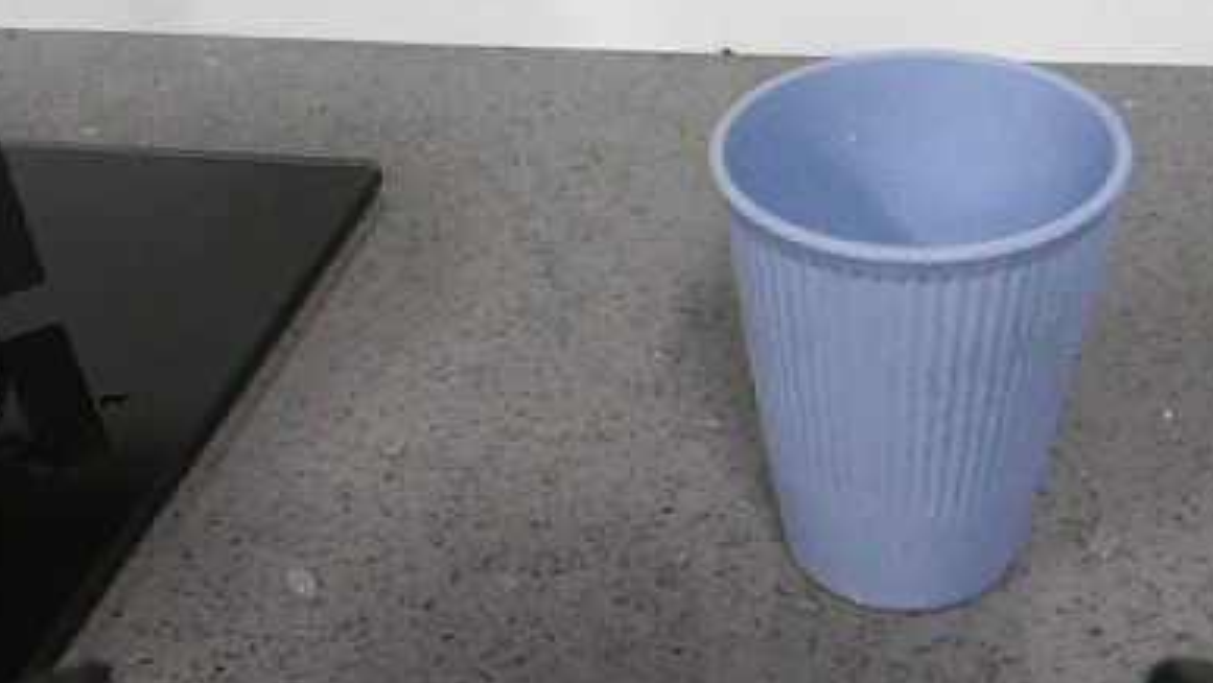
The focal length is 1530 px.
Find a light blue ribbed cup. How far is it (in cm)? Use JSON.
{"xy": [919, 195], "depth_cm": 34.0}
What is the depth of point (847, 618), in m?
0.348
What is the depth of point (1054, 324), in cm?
29.2
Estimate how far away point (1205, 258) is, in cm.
45.0
